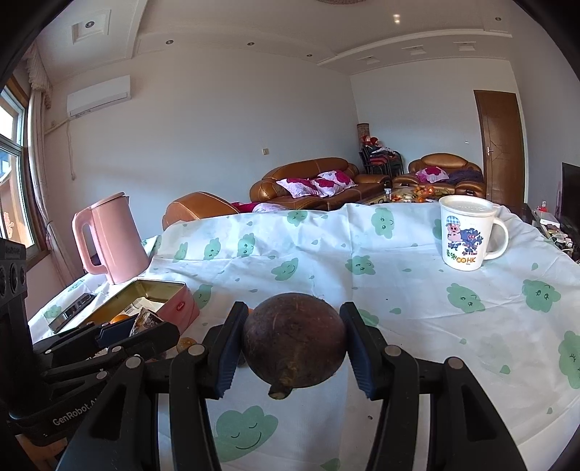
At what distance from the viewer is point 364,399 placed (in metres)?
0.139

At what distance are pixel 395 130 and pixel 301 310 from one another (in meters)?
4.704

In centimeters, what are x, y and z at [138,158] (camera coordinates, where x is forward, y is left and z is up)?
(187.5, 170.8, 101.1)

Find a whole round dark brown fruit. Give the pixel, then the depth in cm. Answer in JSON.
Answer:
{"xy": [294, 342], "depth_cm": 8.2}

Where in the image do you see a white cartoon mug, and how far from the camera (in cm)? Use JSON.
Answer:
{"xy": [468, 236], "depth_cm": 23.7}

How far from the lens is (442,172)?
106.26 inches

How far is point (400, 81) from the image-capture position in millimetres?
3010

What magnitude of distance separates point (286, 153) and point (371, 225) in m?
3.100

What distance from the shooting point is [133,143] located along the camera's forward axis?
178.2 centimetres

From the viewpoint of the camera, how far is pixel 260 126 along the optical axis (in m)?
2.774

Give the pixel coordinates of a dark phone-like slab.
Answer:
[71,312]

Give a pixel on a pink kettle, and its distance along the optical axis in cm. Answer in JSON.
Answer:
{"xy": [111, 241], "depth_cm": 41.3}

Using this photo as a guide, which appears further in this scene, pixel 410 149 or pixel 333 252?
pixel 410 149

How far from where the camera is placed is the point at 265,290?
0.324 m

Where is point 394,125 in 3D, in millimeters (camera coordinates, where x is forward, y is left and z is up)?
(3569, -2014, 2447)

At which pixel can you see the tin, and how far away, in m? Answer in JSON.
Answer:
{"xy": [181, 304], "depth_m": 0.260}

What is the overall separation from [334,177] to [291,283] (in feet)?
9.785

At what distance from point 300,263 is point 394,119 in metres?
4.527

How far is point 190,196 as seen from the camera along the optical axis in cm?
151.3

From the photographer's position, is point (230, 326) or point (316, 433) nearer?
point (230, 326)

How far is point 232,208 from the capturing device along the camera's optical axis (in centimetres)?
141.6

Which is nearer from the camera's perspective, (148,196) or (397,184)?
(148,196)
